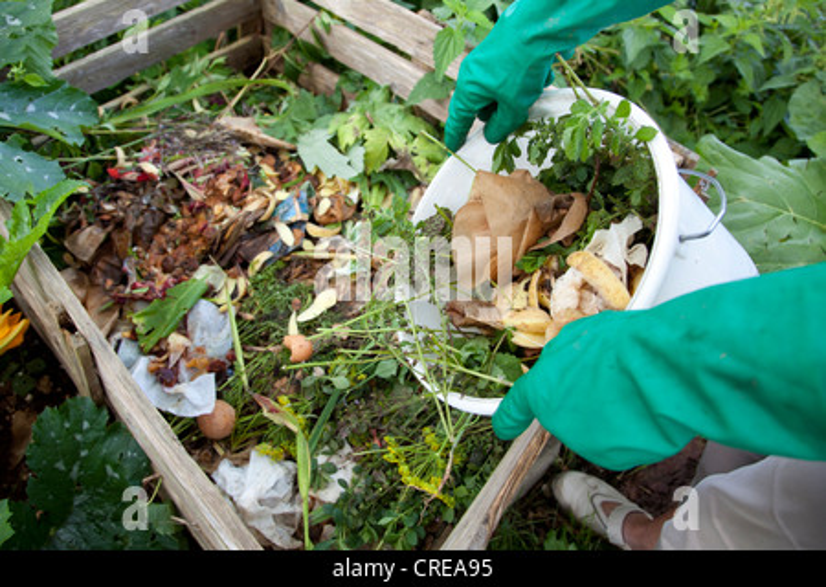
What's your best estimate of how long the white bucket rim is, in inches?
About 11.2 inches.

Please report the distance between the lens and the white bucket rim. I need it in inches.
About 24.6 inches.

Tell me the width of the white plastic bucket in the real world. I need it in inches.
About 11.7 inches.

